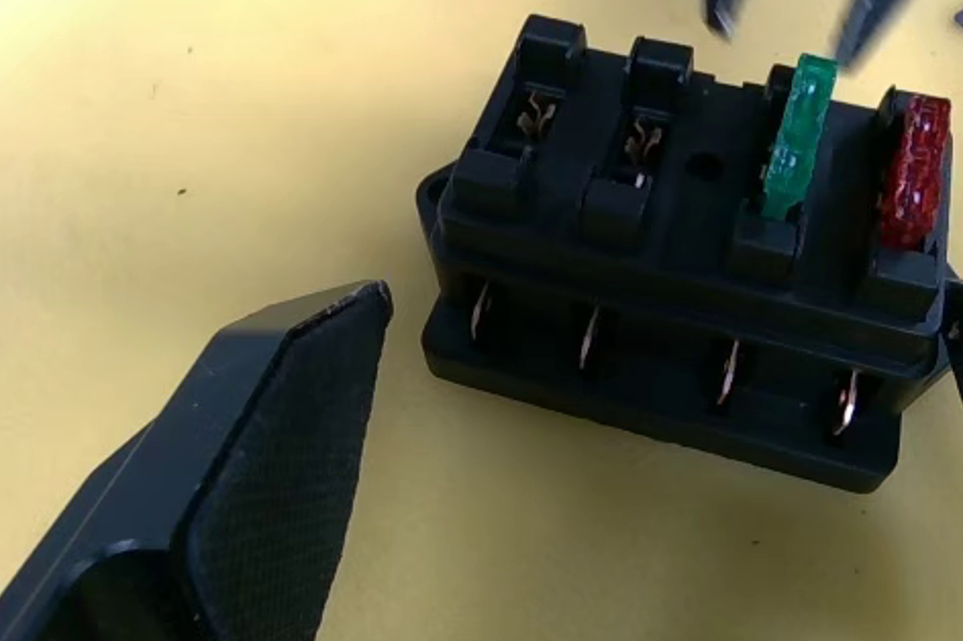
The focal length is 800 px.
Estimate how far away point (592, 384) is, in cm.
10.3
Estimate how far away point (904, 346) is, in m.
0.089
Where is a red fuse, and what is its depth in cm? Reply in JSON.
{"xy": [910, 196], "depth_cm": 8.8}
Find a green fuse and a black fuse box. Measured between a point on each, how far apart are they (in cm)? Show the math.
Green fuse: at (794, 154), depth ≈ 9.0 cm
Black fuse box: at (621, 286), depth ≈ 9.6 cm
Offset in the image plane ≈ 2.5 cm
Depth offset = 9.6 - 9.0 = 0.6 cm
Distance = √(offset in the image plane² + depth offset²) = √(2.5² + 0.6²) = 2.6 cm
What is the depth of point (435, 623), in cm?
9.6
